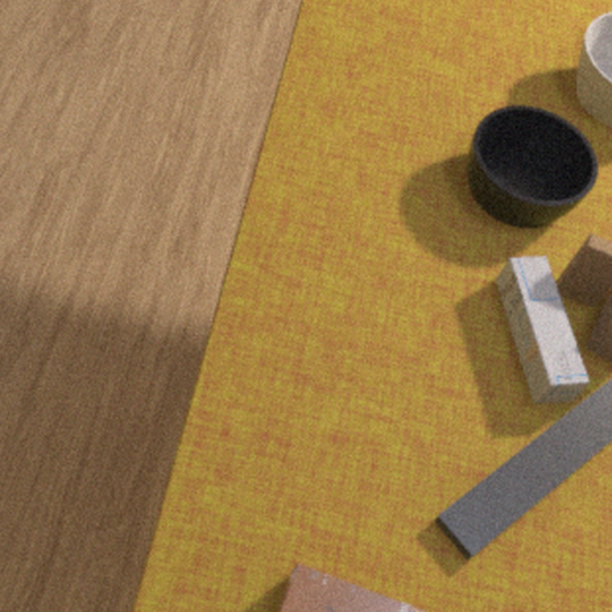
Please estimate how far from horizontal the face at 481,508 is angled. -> 0°
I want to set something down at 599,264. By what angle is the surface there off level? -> 89°
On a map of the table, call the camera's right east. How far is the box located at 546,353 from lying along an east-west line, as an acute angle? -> 81°
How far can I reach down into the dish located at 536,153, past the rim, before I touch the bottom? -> 0.038 m
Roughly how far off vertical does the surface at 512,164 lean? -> 90°
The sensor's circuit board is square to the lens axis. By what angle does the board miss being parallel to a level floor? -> 34°
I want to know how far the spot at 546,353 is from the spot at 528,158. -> 0.214 m
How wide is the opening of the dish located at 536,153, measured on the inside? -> 0.096 m
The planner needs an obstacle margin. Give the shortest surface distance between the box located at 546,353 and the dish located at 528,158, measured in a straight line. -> 0.041 m
